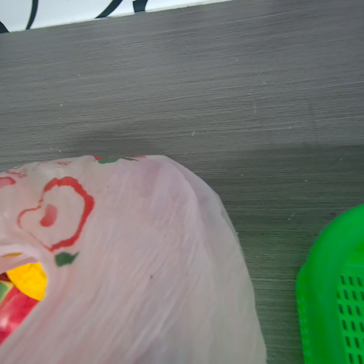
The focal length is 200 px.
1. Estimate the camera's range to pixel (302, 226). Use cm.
The camera is 23.4 centimetres from pixel (302, 226).
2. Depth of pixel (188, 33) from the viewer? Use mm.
Roughly 321 millimetres from the viewpoint.
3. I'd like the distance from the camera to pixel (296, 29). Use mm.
Around 312 millimetres.
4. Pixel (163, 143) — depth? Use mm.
It's roughly 266 millimetres from the lens.
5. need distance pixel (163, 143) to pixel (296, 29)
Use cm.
They're about 23.8 centimetres apart.
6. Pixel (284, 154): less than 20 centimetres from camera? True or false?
false
